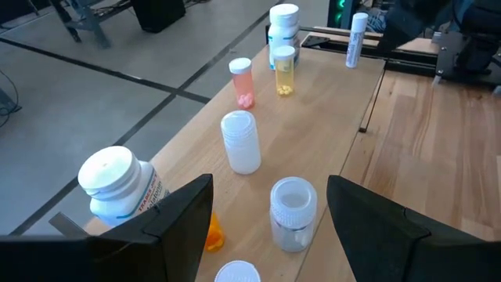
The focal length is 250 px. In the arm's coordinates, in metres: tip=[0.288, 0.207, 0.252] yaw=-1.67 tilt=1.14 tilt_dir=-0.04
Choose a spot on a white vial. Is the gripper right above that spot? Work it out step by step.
White vial: at (293, 198)
Going straight down, the gripper lands at: (285, 278)
Offset right in the image ~ 0.010 m
Offset up in the image ~ 0.029 m
Image right, in the arm's axes = (cos(yaw), sin(yaw)) = (cos(-1.67), sin(-1.67)) = (-0.099, -0.995)
Image up, in the arm's axes = (-sin(yaw), cos(yaw)) = (0.995, -0.099)
Move = offset right * image right + offset up * image up = 0.010 * (-0.099, -0.995) + 0.029 * (0.995, -0.099) = (0.028, -0.013) m
New position = tip + move = (0.288, 0.207) + (0.028, -0.013) = (0.316, 0.194) m
Length of the move = sqrt(0.028**2 + (-0.013)**2) = 0.031 m
Lined up (within 0.02 m)? 0.031 >= 0.02, so no
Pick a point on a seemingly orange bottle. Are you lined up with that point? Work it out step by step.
Seemingly orange bottle: at (214, 242)
Going straight down, the gripper lands at: (285, 278)
Offset right in the image ~ -0.057 m
Offset up in the image ~ 0.028 m
Image right, in the arm's axes = (cos(yaw), sin(yaw)) = (cos(-1.67), sin(-1.67)) = (-0.099, -0.995)
Image up, in the arm's axes = (-sin(yaw), cos(yaw)) = (0.995, -0.099)
Move = offset right * image right + offset up * image up = -0.057 * (-0.099, -0.995) + 0.028 * (0.995, -0.099) = (0.034, 0.054) m
New position = tip + move = (0.288, 0.207) + (0.034, 0.054) = (0.322, 0.261) m
Length of the move = sqrt(0.034**2 + 0.054**2) = 0.064 m
Lined up (within 0.02 m)? 0.064 >= 0.02, so no
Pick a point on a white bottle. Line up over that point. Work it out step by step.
White bottle: at (119, 179)
Going straight down, the gripper lands at: (285, 278)
Offset right in the image ~ -0.107 m
Offset up in the image ~ 0.042 m
Image right, in the arm's axes = (cos(yaw), sin(yaw)) = (cos(-1.67), sin(-1.67)) = (-0.099, -0.995)
Image up, in the arm's axes = (-sin(yaw), cos(yaw)) = (0.995, -0.099)
Move = offset right * image right + offset up * image up = -0.107 * (-0.099, -0.995) + 0.042 * (0.995, -0.099) = (0.052, 0.102) m
New position = tip + move = (0.288, 0.207) + (0.052, 0.102) = (0.340, 0.309) m
Length of the move = sqrt(0.052**2 + 0.102**2) = 0.114 m
Lined up already (within 0.02 m)? 0.114 >= 0.02, so no
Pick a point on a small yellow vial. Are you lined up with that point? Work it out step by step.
Small yellow vial: at (284, 52)
Going straight down, the gripper lands at: (285, 278)
Offset right in the image ~ 0.023 m
Offset up in the image ~ 0.236 m
Image right, in the arm's axes = (cos(yaw), sin(yaw)) = (cos(-1.67), sin(-1.67)) = (-0.099, -0.995)
Image up, in the arm's axes = (-sin(yaw), cos(yaw)) = (0.995, -0.099)
Move = offset right * image right + offset up * image up = 0.023 * (-0.099, -0.995) + 0.236 * (0.995, -0.099) = (0.233, -0.046) m
New position = tip + move = (0.288, 0.207) + (0.233, -0.046) = (0.521, 0.161) m
Length of the move = sqrt(0.233**2 + (-0.046)**2) = 0.237 m
Lined up (within 0.02 m)? 0.237 >= 0.02, so no
